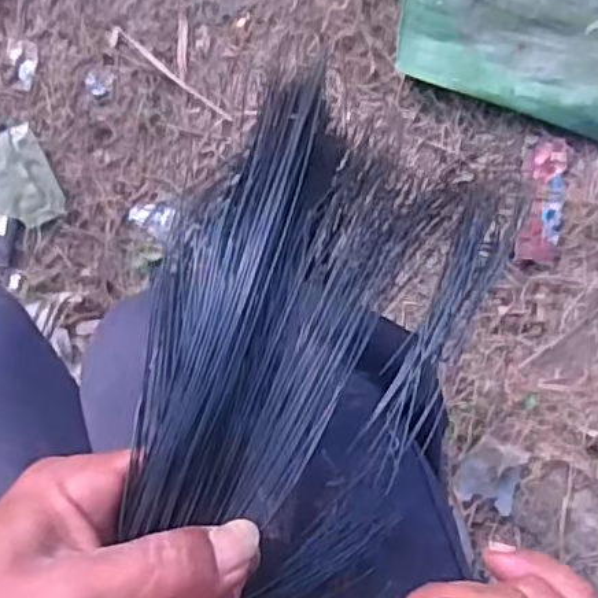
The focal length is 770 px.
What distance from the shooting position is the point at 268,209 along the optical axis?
0.661 meters

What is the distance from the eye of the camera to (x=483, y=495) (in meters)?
0.631

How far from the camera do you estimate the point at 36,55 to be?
2.117 feet

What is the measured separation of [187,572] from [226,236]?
1.531 ft

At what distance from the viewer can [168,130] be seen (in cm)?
64.9

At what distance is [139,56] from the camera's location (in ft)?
2.115

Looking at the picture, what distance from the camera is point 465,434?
64.0 cm

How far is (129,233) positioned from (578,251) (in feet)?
1.240

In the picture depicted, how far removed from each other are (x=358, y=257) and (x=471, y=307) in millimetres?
105

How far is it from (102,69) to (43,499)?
0.488 m

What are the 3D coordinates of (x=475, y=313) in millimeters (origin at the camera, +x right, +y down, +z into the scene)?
(153, 13, 660)

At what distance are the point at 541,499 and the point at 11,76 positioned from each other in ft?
1.812

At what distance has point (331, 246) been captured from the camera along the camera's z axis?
25.83 inches

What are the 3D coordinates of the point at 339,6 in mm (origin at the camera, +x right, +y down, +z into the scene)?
(35, -236, 654)

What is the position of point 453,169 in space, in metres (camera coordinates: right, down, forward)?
(0.131, -0.108, 0.658)

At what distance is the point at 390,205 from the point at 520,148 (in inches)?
4.73

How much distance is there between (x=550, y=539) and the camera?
629mm

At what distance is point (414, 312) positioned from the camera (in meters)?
0.649
